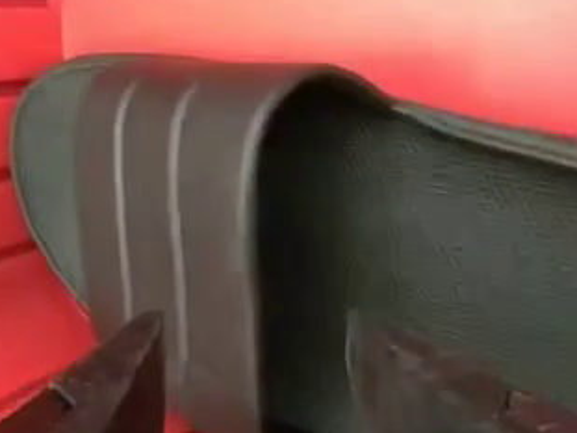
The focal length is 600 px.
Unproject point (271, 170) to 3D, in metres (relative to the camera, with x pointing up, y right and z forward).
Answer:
(0.012, -0.005, 0.160)

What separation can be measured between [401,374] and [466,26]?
95mm

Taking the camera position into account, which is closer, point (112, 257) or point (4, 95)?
point (112, 257)

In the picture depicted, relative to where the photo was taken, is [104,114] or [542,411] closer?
[542,411]

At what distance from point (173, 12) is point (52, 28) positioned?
0.05 meters

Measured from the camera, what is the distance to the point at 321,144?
0.15 meters

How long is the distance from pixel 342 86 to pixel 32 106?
0.365 feet

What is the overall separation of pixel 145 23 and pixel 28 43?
1.76 inches

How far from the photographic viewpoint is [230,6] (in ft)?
0.59

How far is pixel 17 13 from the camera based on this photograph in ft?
0.65

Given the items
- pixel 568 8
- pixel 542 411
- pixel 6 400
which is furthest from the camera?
pixel 6 400

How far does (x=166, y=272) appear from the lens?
5.84 inches

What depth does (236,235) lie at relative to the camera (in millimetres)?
131

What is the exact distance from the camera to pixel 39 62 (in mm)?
207

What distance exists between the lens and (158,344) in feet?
0.29

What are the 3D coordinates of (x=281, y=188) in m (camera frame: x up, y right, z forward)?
(0.007, -0.003, 0.160)

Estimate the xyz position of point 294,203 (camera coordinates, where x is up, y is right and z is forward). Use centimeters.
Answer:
(0.3, 0.1, 16.0)

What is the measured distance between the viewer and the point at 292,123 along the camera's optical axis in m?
0.15

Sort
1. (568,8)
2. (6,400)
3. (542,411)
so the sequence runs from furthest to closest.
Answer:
(6,400), (568,8), (542,411)

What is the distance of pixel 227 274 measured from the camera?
0.445 feet

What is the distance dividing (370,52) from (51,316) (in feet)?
0.44

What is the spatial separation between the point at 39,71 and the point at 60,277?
75 mm
